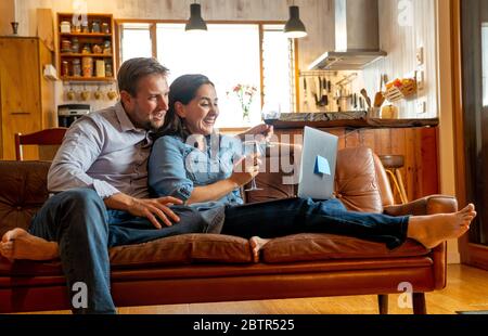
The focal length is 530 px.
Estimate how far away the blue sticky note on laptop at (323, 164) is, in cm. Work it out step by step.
Edges: (321, 156), (321, 175)
True size ≈ 7.2 cm
Size in pixels = 175 − 156 = 19 px
Distance = focal length × true size / size in pixels = 530 × 7.2 / 19 = 200.8 cm
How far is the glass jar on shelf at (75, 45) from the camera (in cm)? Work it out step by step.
Edges: (75, 37), (75, 53)
True size ≈ 18.5 cm
Size in pixels = 53 − 37 = 16 px
Distance = focal length × true size / size in pixels = 530 × 18.5 / 16 = 612.8 cm
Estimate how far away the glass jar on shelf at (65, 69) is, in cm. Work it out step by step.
Edges: (64, 60), (65, 76)
True size ≈ 19.3 cm
Size in pixels = √((65 − 64)² + (76 − 60)²) = 16 px
Distance = focal length × true size / size in pixels = 530 × 19.3 / 16 = 639.3 cm
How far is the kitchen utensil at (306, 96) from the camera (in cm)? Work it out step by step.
Edges: (305, 77), (307, 110)
True size ≈ 40.4 cm
Size in pixels = √((307 − 305)² + (110 − 77)²) = 33 px
Distance = focal length × true size / size in pixels = 530 × 40.4 / 33 = 648.8 cm
